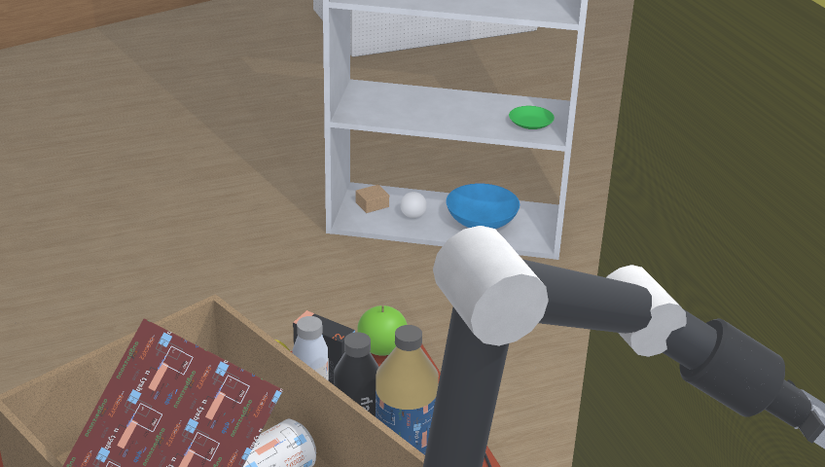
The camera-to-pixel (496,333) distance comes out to 2.7 ft.
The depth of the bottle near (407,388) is 4.4 ft.
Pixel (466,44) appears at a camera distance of 13.2 ft.
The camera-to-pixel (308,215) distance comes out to 10.3 ft.
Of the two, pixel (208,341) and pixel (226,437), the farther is pixel (208,341).
